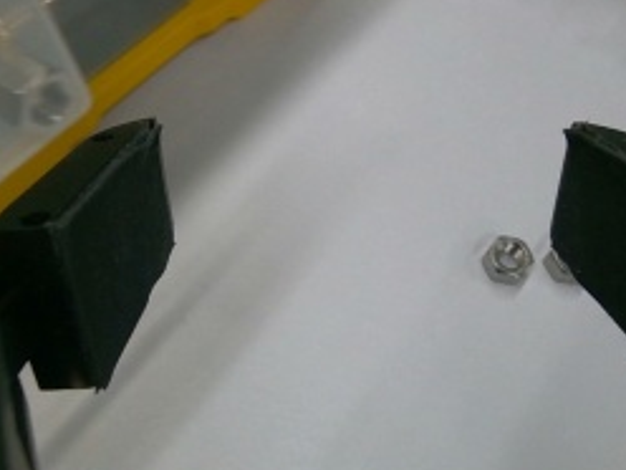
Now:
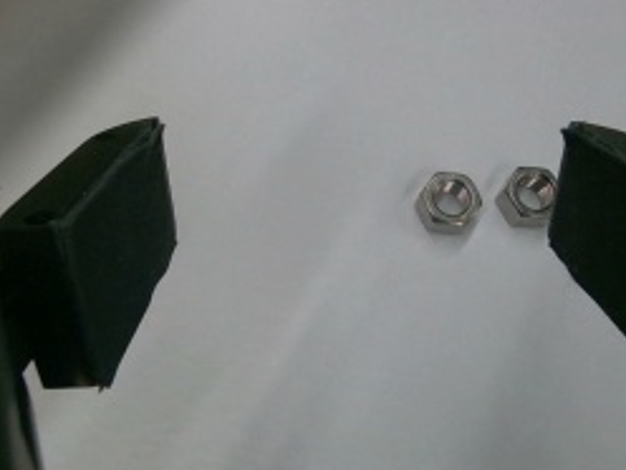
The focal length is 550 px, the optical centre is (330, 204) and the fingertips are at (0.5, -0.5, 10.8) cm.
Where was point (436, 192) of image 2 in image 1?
[499, 251]
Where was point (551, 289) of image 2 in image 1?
[585, 331]
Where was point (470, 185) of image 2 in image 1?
[525, 247]
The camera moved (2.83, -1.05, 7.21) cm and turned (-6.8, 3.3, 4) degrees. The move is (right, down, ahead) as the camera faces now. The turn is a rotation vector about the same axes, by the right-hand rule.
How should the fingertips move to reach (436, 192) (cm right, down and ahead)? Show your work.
Same point in image 1: (499, 251)
Lens distortion: small
Without the rotation = (499, 251) rotated by (6.8, -3.3, -4) degrees = (465, 175)
Parallax in x = 465 − 436 = 29 px
Pixels from centre = 465 − 330 = 135 px
Depth = (focal length × move right − pixels from centre × move ahead) / parallax = (550 × 2.83 − 135 × 7.21) / 29 = (1556.5 − 973.35) / 29 = 583.15 / 29 = 20.1 cm
Right of the camera = (x − centre x) × depth / focal length = (436 − 330) × 20.1 / 550 = 3.9 cm
Down from the camera = (y − centre y) × depth / focal length = (192 − 204) × 20.1 / 550 = -0.4 cm
From the fingertips = (right, down, depth) − fingertips = (3.9, -0.4, 20.1) − (0.5, -0.5, 10.8) = (3.4, 0.1, 9.3) cm
If I closed now, would that point be between the fingertips? no
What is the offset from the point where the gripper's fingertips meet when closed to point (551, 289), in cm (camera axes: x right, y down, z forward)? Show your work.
Same point in image 1: (585, 331)
Lens distortion: small
Without the rotation = (585, 331) rotated by (6.8, -3.3, -4) degrees = (549, 245)
Parallax in y = 245 − 289 = -44 px
Pixels from centre = 245 − 204 = 41 px
Depth = (focal length × move down − pixels from centre × move ahead) / parallax = (550 × (-1.05) − 41 × 7.21) / (-44) = (-577.5 − 295.61) / (-44) = -873.11 / (-44) = 19.8 cm
Right of the camera = (x − centre x) × depth / focal length = (551 − 330) × 19.8 / 550 = 8.0 cm
Down from the camera = (y − centre y) × depth / focal length = (289 − 204) × 19.8 / 550 = 3.1 cm
From the fingertips = (right, down, depth) − fingertips = (8.0, 3.1, 19.8) − (0.5, -0.5, 10.8) = (7.5, 3.6, 9.0) cm
If I closed now, would that point be between the fingertips? no
